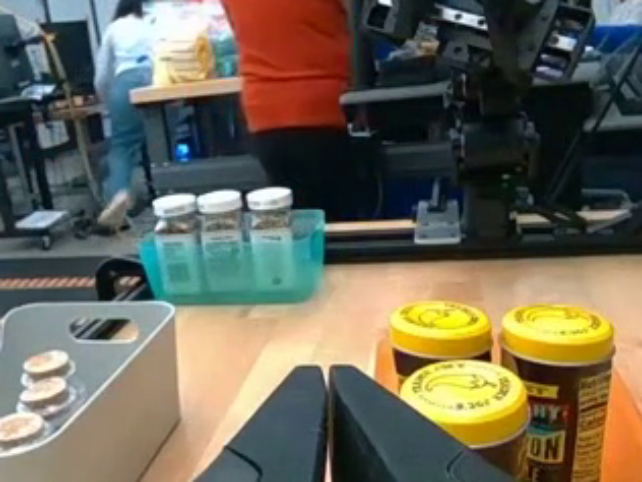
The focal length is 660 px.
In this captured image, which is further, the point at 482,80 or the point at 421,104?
the point at 421,104

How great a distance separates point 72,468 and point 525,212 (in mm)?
622

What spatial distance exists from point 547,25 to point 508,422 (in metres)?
0.383

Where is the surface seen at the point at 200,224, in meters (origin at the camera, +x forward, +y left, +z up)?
(0.679, 0.127, 0.016)

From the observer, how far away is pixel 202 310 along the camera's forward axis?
67.2 cm

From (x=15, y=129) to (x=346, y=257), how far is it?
4.129m

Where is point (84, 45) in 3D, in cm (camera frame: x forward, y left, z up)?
(472.0, 171.7, 140.6)

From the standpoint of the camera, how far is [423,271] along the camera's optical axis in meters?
0.725

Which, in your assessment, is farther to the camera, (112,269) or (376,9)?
(112,269)

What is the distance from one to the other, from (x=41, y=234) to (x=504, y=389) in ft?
14.432

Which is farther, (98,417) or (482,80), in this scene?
(482,80)

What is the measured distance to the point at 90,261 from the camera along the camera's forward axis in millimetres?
3712

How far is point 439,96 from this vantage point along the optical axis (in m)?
1.321

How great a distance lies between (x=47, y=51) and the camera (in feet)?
13.973

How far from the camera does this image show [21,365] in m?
0.467

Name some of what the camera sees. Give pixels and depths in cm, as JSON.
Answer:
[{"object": "orange tray", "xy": [632, 456], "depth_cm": 38.7}]

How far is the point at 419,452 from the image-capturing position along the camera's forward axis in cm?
7.3

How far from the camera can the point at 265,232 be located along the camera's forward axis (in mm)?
657
